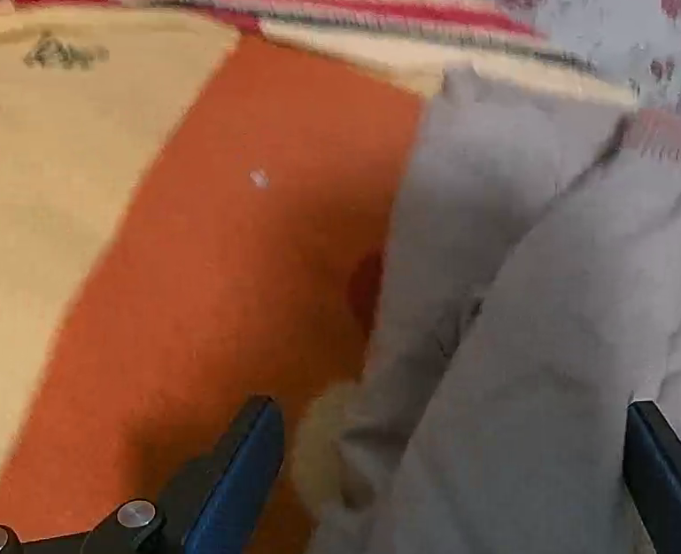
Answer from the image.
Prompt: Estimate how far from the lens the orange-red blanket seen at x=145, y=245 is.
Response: It's roughly 16.8 cm from the lens.

